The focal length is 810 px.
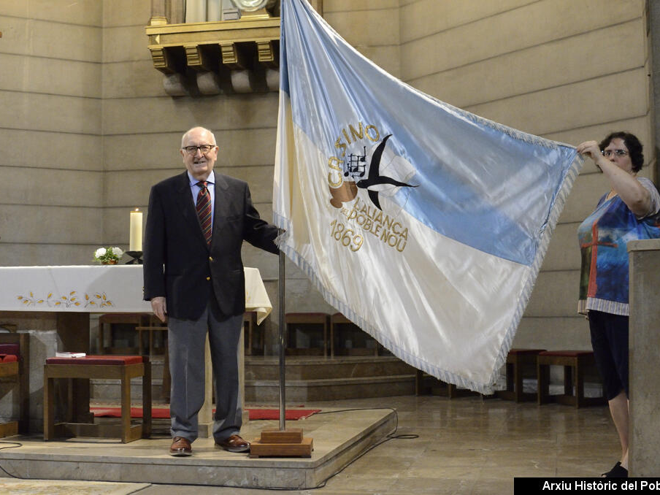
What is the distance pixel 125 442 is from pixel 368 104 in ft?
7.40

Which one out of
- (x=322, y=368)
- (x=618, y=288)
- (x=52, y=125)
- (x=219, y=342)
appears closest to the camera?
(x=618, y=288)

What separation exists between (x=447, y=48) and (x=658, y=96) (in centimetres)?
495

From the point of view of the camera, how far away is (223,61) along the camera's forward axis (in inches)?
334

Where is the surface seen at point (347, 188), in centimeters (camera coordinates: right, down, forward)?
(8, -28, 391)

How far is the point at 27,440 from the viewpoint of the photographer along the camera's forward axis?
4571 mm

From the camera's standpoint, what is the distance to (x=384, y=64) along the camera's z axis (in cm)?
871

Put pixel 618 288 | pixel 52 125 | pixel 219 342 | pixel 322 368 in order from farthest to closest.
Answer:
pixel 52 125, pixel 322 368, pixel 219 342, pixel 618 288

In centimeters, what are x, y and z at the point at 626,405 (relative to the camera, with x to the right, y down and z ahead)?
(129, 69, 354)

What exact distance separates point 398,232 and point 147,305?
5.04 feet

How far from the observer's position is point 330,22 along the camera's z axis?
8.88 m

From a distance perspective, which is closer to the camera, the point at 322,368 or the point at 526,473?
the point at 526,473

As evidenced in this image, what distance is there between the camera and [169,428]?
5.01m

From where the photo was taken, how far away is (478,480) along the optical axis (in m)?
3.97

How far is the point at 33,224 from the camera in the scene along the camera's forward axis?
8.71 meters

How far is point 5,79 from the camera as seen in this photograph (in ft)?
28.5

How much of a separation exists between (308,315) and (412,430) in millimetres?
2813

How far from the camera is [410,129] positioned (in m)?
3.84

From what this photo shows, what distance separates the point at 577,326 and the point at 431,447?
2.84 meters

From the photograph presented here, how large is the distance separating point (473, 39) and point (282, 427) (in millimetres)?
5292

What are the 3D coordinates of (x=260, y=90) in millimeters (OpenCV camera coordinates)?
(-763, -1714, 8892)

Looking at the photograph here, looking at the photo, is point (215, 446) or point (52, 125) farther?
point (52, 125)

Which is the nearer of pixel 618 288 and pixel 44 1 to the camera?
pixel 618 288
